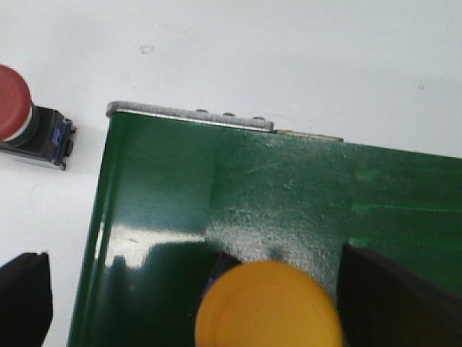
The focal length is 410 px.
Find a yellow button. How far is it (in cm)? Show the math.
Position in the image: (269, 335)
Opposite edges: (195, 332), (341, 332)
Size in pixels = 341 - 195 = 146 px
Real size ≈ 3.6 cm
Distance = focal length × real size / size in pixels = 410 × 3.6 / 146 = 10.1 cm
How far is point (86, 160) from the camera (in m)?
0.264
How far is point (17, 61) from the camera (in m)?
0.278
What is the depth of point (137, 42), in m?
0.279
